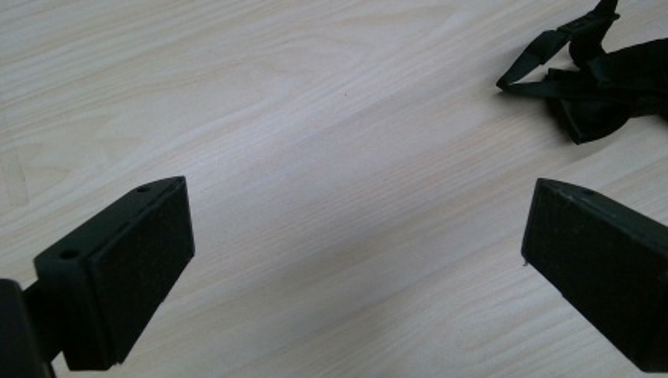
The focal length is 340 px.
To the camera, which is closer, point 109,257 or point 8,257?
point 109,257

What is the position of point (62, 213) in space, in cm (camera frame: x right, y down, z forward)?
(-14.4, 1.3, 17.9)

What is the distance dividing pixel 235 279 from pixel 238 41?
13.8 centimetres

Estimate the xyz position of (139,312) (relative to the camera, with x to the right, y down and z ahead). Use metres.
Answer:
(-0.041, 0.026, 0.071)

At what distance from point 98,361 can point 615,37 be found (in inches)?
10.99

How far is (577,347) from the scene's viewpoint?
158mm

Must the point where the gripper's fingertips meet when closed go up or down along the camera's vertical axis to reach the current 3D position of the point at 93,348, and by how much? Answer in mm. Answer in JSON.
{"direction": "down", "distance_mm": 26}

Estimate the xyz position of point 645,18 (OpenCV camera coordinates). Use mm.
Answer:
(186, -102, 204)

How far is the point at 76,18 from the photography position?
21.1 cm

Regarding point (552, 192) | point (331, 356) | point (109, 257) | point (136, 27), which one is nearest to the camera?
point (109, 257)

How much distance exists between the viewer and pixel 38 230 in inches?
6.97

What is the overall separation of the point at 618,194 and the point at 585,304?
5.48 inches

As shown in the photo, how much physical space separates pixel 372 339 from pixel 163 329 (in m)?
0.101

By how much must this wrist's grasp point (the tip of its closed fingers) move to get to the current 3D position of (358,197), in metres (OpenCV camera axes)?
(0.003, 0.002, 0.067)

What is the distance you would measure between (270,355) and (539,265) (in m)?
0.124

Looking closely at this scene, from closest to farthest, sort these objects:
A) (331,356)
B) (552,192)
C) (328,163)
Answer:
1. (552,192)
2. (331,356)
3. (328,163)

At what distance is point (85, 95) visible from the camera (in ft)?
0.647

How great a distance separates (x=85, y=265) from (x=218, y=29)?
18.9 cm

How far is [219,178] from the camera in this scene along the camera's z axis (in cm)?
18.3

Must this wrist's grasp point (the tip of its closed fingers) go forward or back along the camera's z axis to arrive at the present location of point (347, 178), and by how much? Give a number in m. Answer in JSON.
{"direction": "forward", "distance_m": 0.070}

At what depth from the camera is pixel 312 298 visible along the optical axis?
16.6 cm

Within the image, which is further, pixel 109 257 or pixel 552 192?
pixel 552 192

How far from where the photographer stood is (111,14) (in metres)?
0.211

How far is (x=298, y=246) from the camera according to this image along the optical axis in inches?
6.81

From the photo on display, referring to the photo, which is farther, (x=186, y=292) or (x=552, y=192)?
(x=186, y=292)

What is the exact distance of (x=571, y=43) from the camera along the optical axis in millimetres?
186

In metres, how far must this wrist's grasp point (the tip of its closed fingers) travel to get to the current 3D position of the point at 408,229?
0.071
